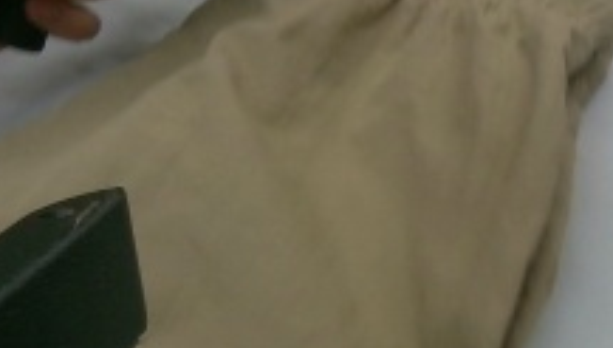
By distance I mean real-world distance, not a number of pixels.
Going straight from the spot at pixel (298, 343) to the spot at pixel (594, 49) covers 16.9 cm.
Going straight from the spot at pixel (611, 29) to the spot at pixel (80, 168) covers 22.3 cm.
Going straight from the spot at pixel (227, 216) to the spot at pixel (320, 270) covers 4.0 cm.
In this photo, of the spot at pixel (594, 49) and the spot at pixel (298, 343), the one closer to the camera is the spot at pixel (298, 343).
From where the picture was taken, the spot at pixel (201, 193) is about 23.4 cm away.
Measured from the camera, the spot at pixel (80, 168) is 25.1 cm away.
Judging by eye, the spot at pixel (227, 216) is 22.7 cm from the camera.
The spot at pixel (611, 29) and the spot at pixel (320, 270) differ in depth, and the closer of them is the spot at pixel (320, 270).
